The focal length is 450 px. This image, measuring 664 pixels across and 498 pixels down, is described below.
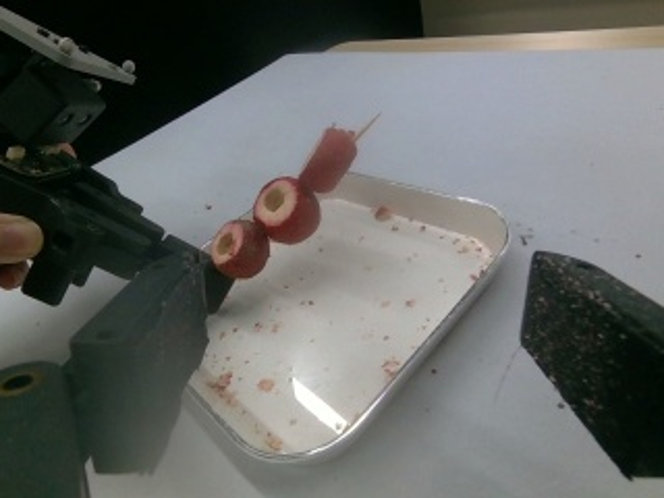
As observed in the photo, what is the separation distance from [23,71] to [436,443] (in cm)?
20.8

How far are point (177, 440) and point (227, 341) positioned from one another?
49 millimetres

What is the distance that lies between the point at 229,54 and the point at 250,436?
1.307 m

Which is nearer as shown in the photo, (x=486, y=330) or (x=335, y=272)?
(x=486, y=330)

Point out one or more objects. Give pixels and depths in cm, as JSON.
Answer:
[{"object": "skewer", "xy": [366, 127], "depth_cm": 35.9}]

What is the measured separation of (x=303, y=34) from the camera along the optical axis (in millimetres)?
1381

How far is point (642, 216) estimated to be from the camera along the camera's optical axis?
20.4 cm

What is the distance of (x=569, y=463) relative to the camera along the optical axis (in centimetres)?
13.5

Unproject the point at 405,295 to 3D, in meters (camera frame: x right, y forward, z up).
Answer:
(0.033, 0.204, -0.021)

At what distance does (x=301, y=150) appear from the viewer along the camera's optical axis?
36.6 cm

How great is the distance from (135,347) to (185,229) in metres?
0.267

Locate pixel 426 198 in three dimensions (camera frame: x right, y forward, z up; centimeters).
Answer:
(4.9, 23.6, 2.6)

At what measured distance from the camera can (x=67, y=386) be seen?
0.206ft

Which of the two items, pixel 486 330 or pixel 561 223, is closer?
pixel 486 330

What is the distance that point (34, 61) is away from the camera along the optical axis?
176 millimetres

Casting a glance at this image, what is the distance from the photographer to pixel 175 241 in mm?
225

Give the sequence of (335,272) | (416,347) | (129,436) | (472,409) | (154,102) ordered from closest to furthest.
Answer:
1. (129,436)
2. (472,409)
3. (416,347)
4. (335,272)
5. (154,102)

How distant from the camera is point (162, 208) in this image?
14.18 inches
